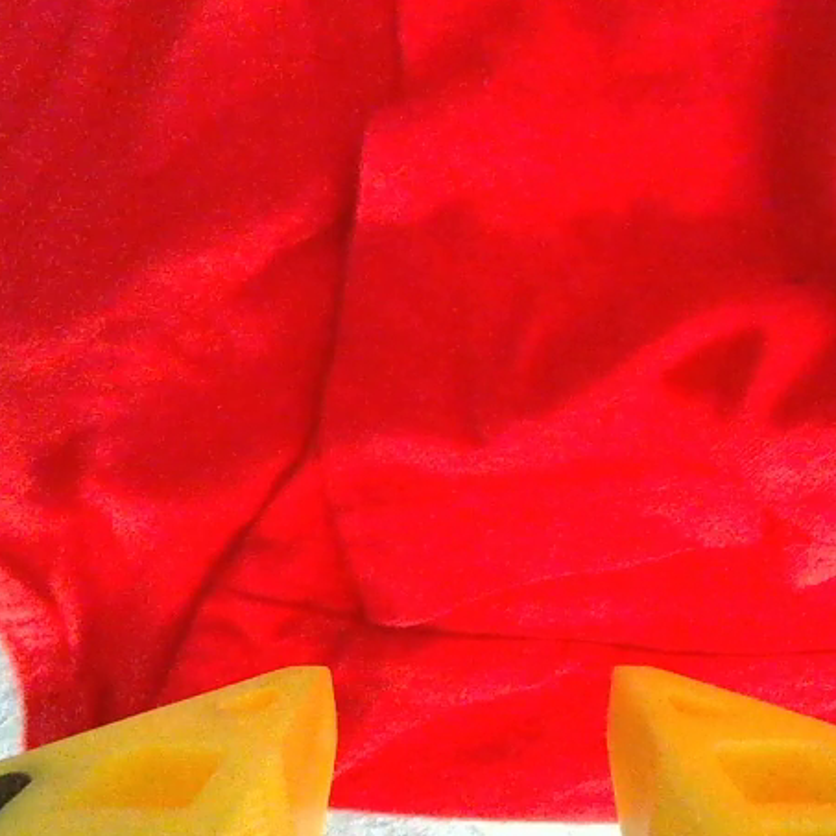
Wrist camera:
If I want the jaws centered on the red cloth @ [465, 349] vertically in the wrist view, how far up or down do I go? A rough figure will do. Tell me briefly.

Should be 34 millimetres up.

Given the gripper's current pointing direction, how far ahead of the fingertips is the red cloth @ [465, 349]? A rough figure will do. Answer in a sentence.

It's 43 millimetres.

Is the red cloth @ [465, 349] left or right of the gripper, and by how much? A rough figure will do. Tell me briefly.

1 millimetre to the left.

